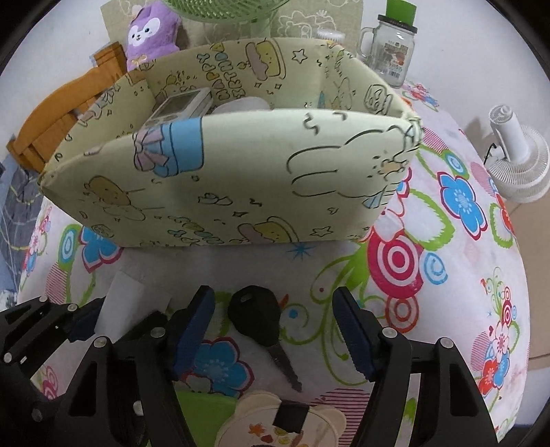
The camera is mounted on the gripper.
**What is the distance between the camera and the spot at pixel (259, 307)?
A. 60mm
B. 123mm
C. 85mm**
B.

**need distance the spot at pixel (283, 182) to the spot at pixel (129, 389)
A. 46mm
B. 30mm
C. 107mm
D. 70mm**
C.

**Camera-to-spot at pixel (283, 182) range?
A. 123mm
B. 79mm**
B.

